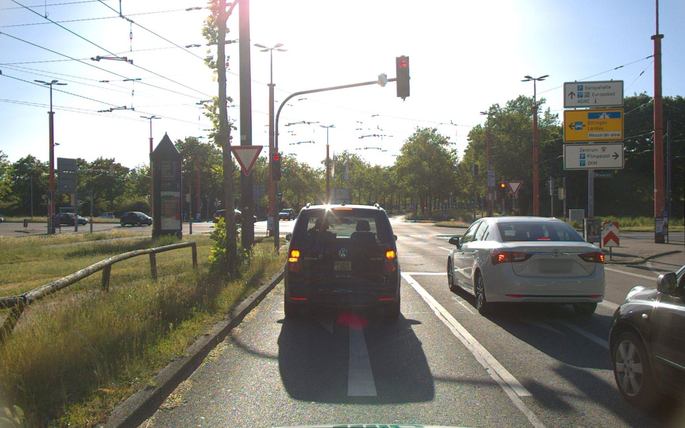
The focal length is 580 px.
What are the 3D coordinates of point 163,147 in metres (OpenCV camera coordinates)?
(-9.58, -3.10, 29.89)

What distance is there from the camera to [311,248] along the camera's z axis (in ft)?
26.2

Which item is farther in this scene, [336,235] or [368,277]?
[336,235]

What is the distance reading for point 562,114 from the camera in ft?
73.6

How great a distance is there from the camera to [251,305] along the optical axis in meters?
8.73

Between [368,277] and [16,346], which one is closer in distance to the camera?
[16,346]

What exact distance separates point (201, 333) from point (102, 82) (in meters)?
18.5

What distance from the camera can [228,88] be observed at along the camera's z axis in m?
12.3

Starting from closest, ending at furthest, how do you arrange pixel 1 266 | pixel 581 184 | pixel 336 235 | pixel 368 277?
1. pixel 368 277
2. pixel 336 235
3. pixel 1 266
4. pixel 581 184

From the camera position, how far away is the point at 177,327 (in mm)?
6821

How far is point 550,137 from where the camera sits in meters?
72.6

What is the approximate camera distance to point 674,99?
65744 millimetres

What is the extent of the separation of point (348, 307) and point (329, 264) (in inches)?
56.7

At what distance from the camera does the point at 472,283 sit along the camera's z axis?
397 inches

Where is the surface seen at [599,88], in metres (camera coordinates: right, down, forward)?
(9.73, -4.51, 22.25)

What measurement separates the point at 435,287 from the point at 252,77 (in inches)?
270

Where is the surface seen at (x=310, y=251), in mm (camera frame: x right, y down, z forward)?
(-526, 543, 8035)

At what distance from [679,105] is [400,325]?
222 ft

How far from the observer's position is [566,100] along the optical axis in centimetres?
2245

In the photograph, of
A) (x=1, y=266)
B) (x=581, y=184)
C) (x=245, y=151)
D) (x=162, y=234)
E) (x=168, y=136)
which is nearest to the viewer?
(x=245, y=151)

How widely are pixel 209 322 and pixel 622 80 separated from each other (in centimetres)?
2024

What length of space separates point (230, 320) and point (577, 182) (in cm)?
6810

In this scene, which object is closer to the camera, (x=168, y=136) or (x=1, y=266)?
(x=1, y=266)
